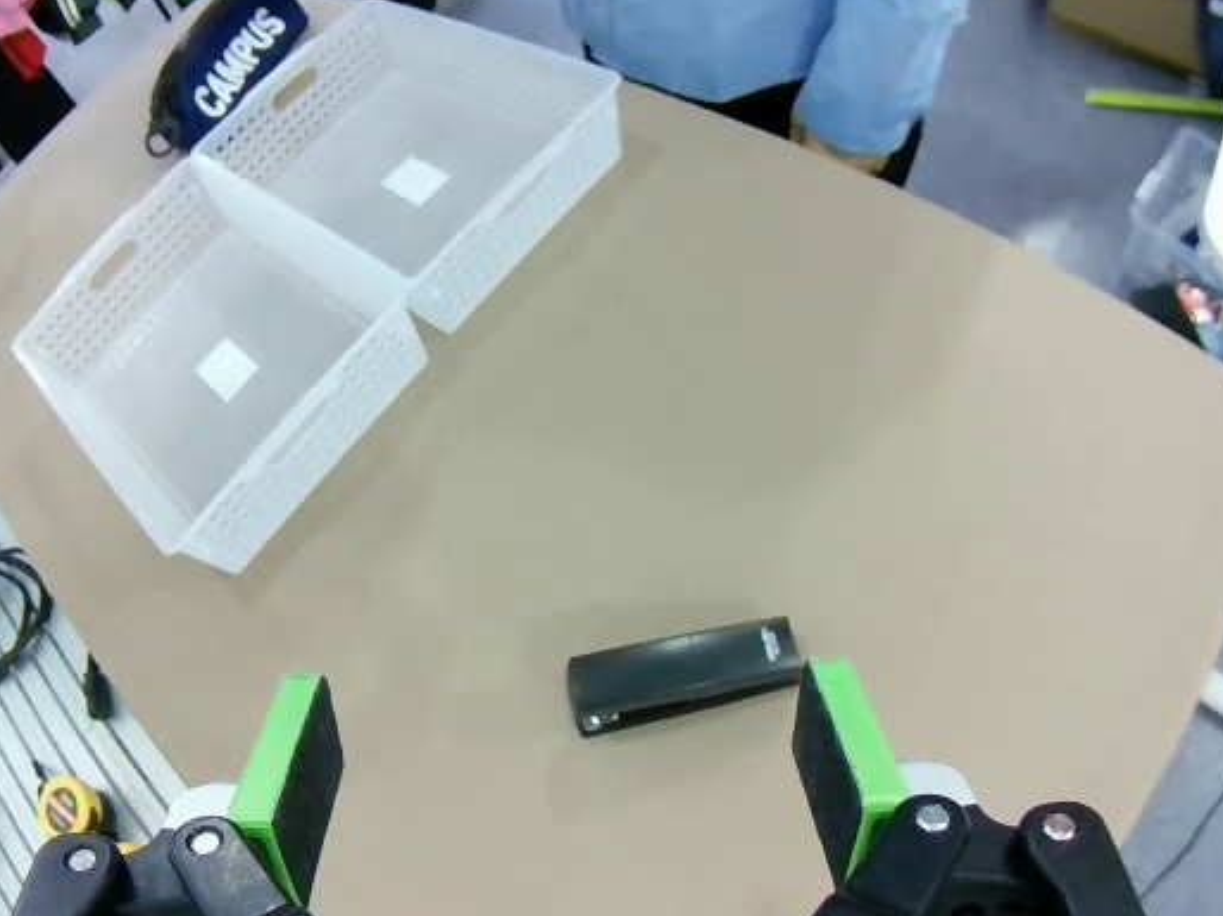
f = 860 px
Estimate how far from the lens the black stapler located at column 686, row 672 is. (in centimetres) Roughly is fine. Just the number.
40
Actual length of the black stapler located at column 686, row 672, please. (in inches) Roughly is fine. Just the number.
4
